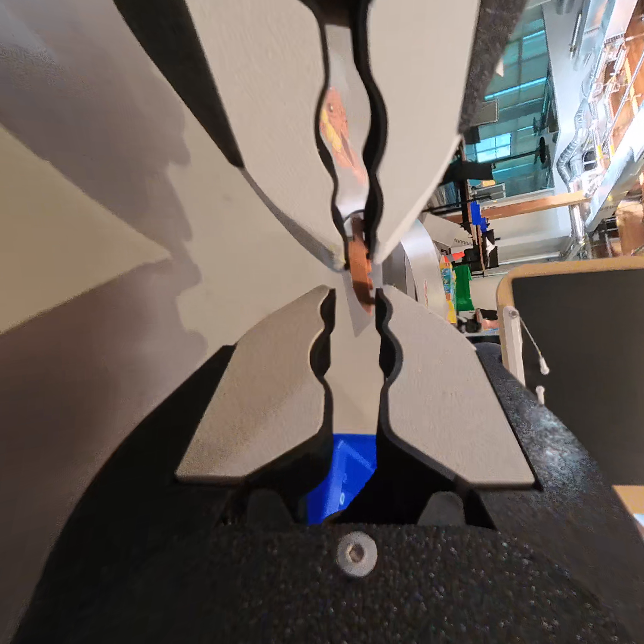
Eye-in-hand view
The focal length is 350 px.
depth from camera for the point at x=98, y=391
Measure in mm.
142 millimetres
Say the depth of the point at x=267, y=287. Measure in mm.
240 millimetres
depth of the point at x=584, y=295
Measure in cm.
45.8 centimetres
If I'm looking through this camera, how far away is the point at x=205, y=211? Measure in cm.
19.6 centimetres
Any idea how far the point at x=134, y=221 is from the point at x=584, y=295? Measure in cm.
54.7 centimetres
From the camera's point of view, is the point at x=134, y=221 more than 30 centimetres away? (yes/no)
No
